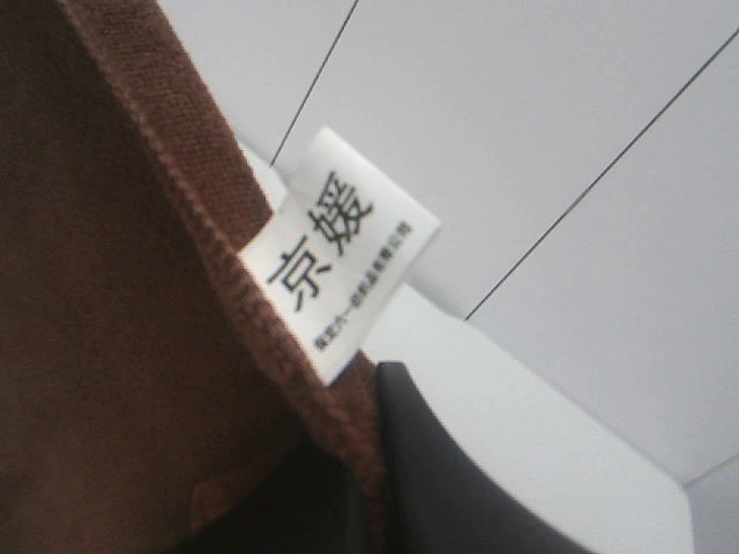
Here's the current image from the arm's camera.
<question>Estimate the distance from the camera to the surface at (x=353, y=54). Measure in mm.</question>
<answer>around 520 millimeters</answer>
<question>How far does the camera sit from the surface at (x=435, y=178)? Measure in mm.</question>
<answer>around 539 millimeters</answer>
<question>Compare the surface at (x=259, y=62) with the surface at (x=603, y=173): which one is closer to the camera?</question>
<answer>the surface at (x=603, y=173)</answer>
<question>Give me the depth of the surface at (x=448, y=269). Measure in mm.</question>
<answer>around 580 millimeters</answer>
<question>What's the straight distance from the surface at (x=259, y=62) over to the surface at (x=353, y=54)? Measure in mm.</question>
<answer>around 105 millimeters</answer>
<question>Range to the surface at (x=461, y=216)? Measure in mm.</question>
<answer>around 546 millimeters</answer>
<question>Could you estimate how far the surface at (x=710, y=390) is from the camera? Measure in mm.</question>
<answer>around 515 millimeters</answer>
